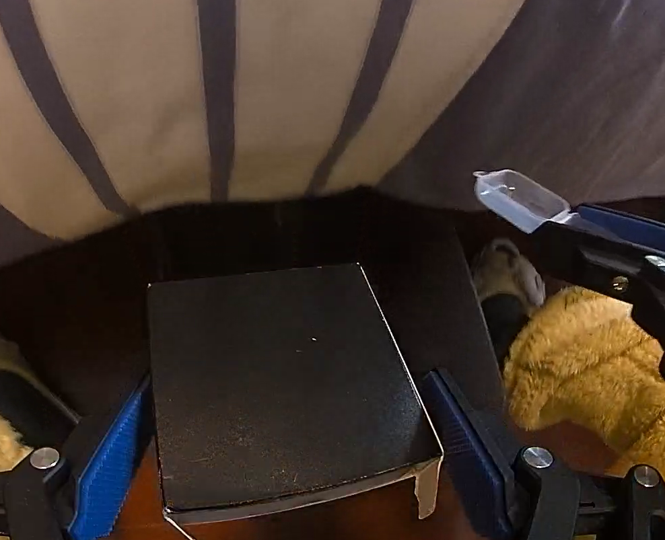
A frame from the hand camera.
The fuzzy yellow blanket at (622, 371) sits 275 millimeters from the camera.
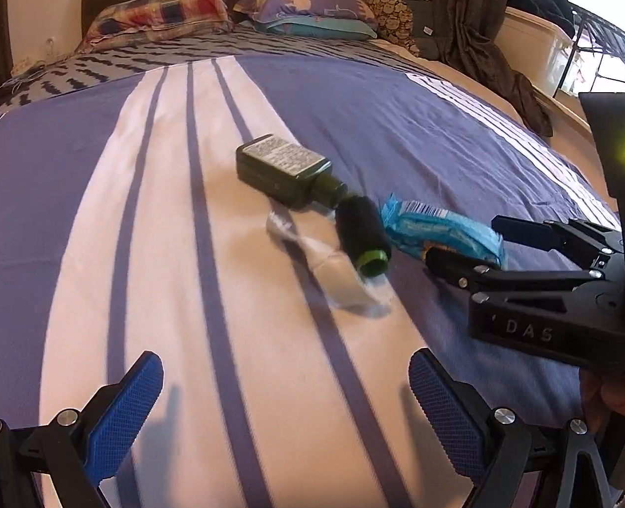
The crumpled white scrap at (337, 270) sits 153 millimeters from the camera.
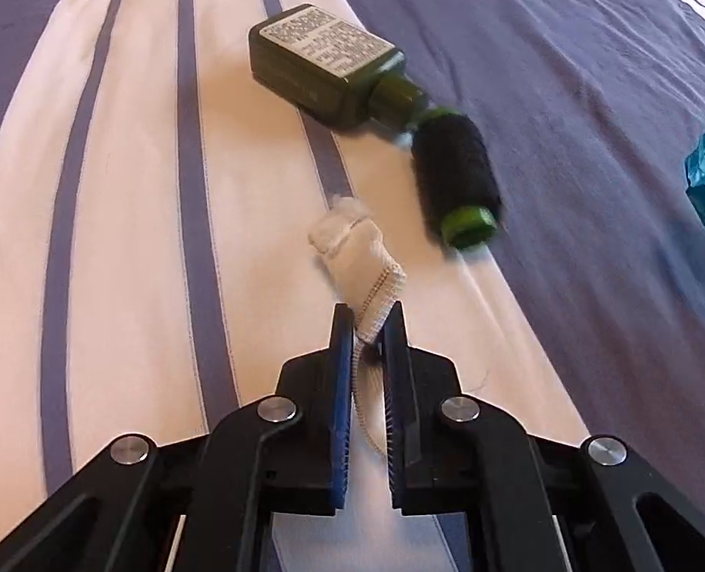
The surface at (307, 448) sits 78 millimeters from the camera.
